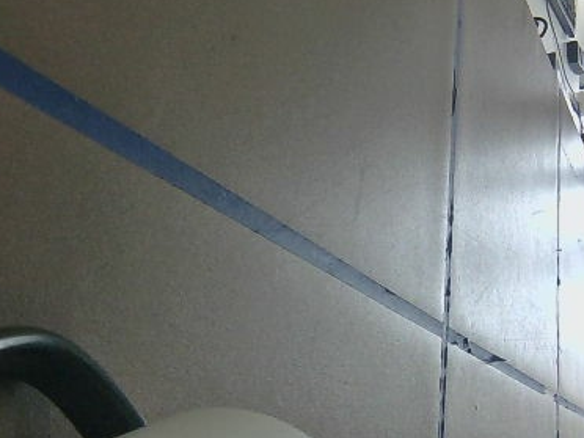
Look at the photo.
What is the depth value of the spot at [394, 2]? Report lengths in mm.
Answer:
446 millimetres
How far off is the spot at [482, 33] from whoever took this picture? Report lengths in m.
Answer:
0.620 metres
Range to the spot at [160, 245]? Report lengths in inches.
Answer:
9.6 inches
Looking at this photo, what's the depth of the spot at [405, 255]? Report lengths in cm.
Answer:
43.2 centimetres
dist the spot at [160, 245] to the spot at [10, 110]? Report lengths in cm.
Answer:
6.7 centimetres
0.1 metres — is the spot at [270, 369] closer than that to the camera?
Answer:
No
